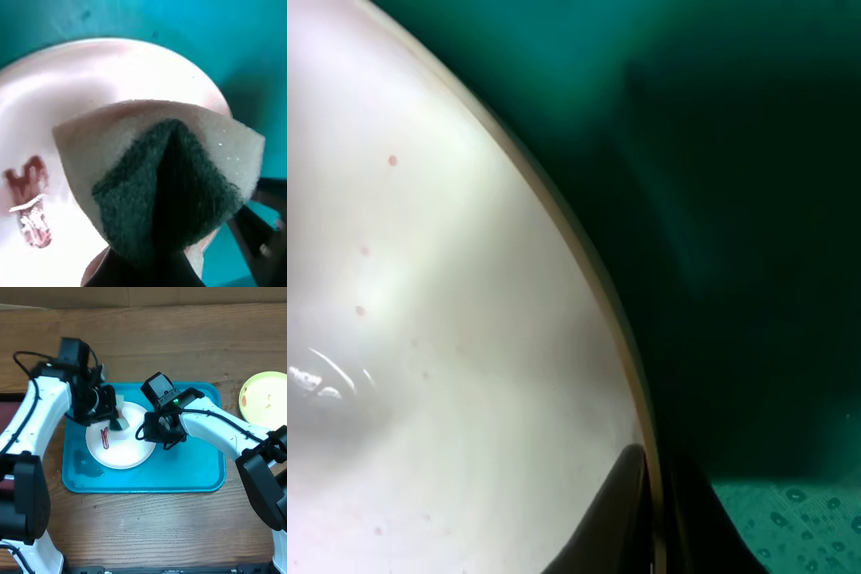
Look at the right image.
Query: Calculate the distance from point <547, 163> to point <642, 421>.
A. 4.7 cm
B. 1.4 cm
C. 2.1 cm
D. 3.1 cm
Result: A. 4.7 cm
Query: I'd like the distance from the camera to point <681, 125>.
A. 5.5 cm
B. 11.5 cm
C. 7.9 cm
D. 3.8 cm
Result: C. 7.9 cm
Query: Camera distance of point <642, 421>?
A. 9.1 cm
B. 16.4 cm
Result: A. 9.1 cm
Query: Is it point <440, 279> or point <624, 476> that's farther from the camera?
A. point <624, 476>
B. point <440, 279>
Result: B. point <440, 279>
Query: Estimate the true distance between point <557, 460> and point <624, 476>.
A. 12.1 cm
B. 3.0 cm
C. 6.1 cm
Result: B. 3.0 cm
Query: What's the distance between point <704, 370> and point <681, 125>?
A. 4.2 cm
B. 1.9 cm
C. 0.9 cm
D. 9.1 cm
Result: A. 4.2 cm
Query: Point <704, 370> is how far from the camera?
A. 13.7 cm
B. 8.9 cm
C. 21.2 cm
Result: B. 8.9 cm
